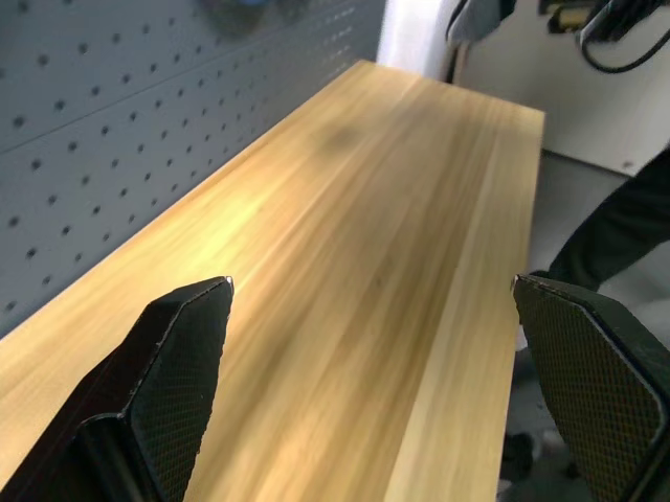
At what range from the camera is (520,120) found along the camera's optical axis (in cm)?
58.9

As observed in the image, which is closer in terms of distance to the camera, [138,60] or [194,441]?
[194,441]

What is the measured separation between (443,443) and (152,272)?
22.6cm

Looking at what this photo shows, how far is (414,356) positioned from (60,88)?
26.5 centimetres

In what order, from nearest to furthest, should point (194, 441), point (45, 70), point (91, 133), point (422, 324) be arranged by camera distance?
point (194, 441) → point (45, 70) → point (91, 133) → point (422, 324)

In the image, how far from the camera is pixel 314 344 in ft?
0.904

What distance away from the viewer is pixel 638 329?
70 mm

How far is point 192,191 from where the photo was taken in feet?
1.217

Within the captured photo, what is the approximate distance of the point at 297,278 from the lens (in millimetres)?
314

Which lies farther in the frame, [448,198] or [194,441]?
[448,198]

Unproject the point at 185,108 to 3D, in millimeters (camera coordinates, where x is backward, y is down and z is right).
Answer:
(-324, -115, -117)

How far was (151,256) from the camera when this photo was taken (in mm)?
309

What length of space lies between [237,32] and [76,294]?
9.50 inches

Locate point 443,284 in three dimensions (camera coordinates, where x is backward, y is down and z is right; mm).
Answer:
(-330, 25, 87)

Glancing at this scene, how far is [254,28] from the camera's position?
36.3 centimetres

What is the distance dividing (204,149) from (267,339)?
0.627 ft

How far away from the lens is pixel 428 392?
26.3cm

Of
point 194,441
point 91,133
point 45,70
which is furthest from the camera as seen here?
point 91,133

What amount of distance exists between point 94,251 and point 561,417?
300 mm

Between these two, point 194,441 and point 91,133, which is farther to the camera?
point 91,133

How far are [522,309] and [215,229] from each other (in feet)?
0.916

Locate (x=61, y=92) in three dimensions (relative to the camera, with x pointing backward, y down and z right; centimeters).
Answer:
(-22.3, -8.8, -15.0)

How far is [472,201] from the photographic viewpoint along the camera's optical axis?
0.424 meters
